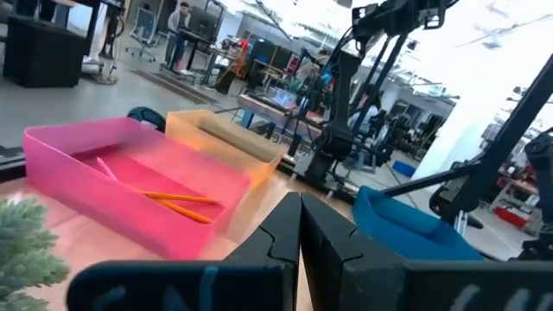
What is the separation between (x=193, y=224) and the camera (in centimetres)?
30.7

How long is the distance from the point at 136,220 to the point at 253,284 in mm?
332

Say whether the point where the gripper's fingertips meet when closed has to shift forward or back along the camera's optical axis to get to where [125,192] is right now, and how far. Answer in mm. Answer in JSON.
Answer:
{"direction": "forward", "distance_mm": 201}

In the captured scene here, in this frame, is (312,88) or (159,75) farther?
(159,75)

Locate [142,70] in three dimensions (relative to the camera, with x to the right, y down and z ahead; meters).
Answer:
(-2.209, -1.422, 4.510)

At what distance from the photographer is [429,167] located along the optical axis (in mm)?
4190

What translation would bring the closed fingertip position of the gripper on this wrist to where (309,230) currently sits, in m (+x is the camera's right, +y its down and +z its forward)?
(-0.001, 0.003, -0.024)

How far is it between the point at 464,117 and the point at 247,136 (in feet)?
13.647

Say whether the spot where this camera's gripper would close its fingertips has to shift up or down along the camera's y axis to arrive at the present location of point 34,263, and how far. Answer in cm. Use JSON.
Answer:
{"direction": "down", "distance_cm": 4.0}

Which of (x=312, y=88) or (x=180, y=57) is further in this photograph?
(x=180, y=57)

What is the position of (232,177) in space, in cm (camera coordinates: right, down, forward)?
(-7.8, 3.3, 47.9)

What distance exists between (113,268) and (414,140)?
189.54 inches

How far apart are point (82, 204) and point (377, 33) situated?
0.662m

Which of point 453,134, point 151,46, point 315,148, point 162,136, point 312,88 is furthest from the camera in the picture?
point 151,46

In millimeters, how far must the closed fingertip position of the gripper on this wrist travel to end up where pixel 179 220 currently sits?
237

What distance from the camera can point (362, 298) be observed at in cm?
5.1

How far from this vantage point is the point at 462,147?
393.0cm

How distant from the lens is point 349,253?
0.203 ft

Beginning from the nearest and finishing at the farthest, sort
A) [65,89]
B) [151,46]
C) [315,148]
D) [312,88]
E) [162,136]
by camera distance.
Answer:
[162,136], [315,148], [312,88], [65,89], [151,46]

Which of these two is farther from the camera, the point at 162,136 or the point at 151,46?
the point at 151,46

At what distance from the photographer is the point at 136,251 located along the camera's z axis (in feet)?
1.053

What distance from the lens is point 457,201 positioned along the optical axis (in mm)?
707

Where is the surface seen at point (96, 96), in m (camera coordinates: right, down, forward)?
(-2.049, -0.696, 3.123)

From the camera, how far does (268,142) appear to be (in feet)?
2.601

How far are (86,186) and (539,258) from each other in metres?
0.990

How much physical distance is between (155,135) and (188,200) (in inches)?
5.42

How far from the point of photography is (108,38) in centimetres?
369.3
